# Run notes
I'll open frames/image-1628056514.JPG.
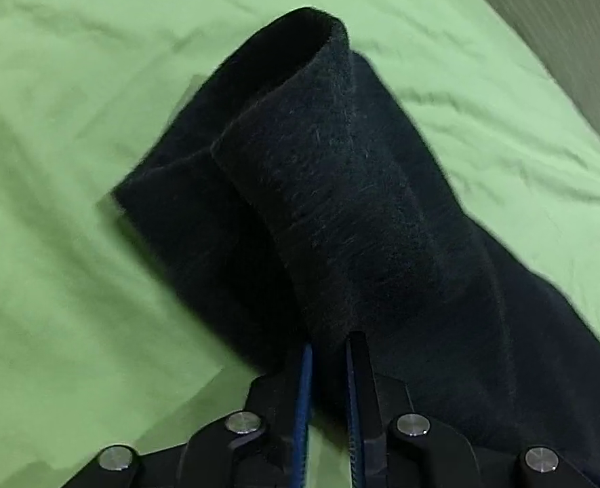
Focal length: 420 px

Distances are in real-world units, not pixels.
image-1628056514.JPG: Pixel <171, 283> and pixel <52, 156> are 7 centimetres apart.
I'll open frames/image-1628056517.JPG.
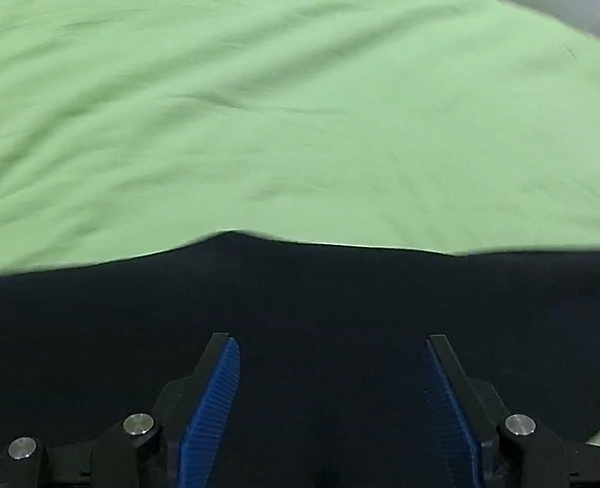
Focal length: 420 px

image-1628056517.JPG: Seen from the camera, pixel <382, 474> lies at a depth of 17 centimetres.
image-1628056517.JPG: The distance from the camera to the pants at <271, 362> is 19 centimetres.
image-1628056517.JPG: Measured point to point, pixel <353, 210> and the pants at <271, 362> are 12 centimetres apart.
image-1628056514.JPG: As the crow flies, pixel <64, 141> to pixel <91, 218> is 4 centimetres.
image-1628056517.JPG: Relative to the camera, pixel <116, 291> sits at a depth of 19 centimetres.
